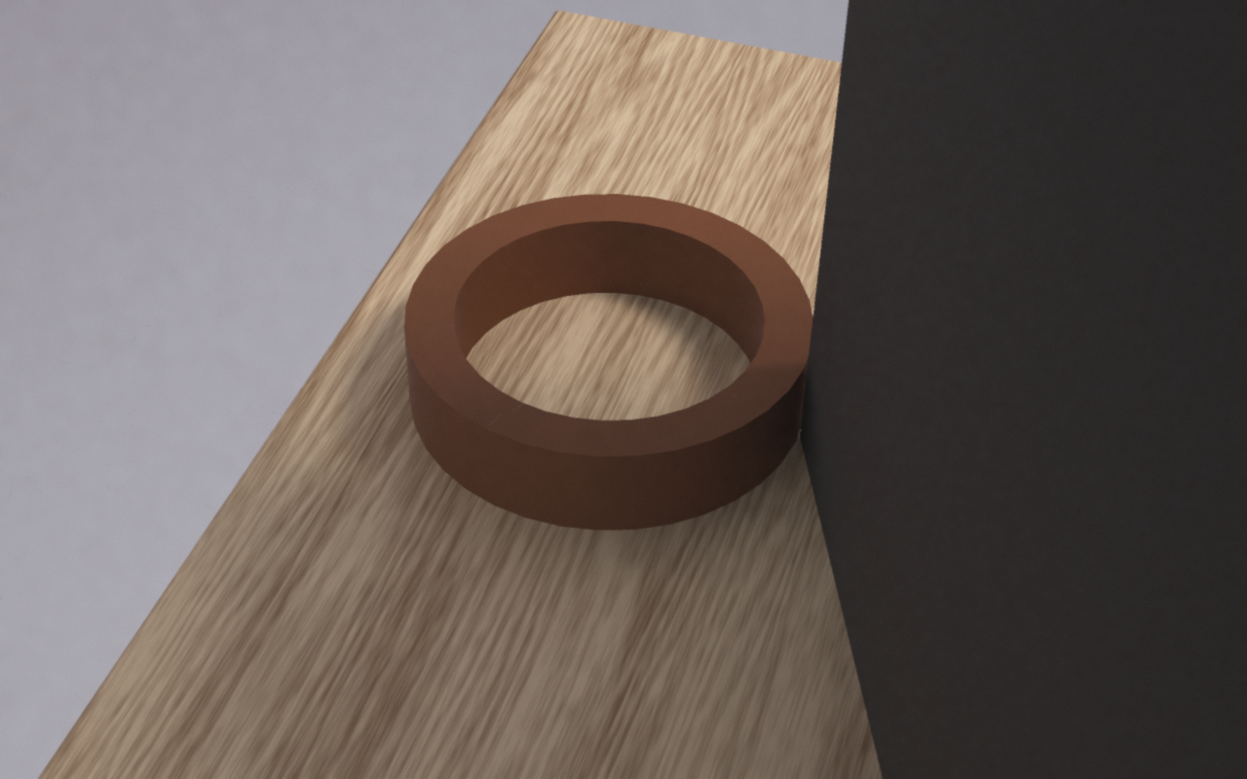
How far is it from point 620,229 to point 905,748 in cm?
17.6

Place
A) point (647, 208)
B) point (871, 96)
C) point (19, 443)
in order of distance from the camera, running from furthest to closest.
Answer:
point (19, 443) > point (647, 208) > point (871, 96)

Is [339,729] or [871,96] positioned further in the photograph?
[339,729]

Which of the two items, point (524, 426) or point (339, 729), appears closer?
point (339, 729)

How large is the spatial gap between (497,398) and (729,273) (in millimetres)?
78

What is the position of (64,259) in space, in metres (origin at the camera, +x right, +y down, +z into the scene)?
(-0.538, -0.125, 1.815)

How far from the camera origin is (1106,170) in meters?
0.238

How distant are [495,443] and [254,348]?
1.330 m

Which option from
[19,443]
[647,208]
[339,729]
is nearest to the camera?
[339,729]

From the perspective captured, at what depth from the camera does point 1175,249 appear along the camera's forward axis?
8.50 inches

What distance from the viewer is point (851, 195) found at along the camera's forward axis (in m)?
0.390

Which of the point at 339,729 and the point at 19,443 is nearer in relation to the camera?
the point at 339,729

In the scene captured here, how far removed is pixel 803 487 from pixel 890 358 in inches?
3.73

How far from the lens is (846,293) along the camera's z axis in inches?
15.77

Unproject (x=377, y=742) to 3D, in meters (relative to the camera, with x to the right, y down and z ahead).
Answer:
(-0.051, 0.074, 0.393)

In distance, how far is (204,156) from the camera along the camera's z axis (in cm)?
194.6

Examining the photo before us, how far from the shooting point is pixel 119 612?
148.5 centimetres

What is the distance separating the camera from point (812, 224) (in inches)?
20.84

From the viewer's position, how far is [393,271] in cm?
51.0

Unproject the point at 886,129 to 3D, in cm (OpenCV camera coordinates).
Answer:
(5.0, -4.9, 35.6)

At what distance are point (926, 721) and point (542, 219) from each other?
0.192m

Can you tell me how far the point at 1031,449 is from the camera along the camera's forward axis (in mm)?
275

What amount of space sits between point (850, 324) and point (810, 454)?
0.061m
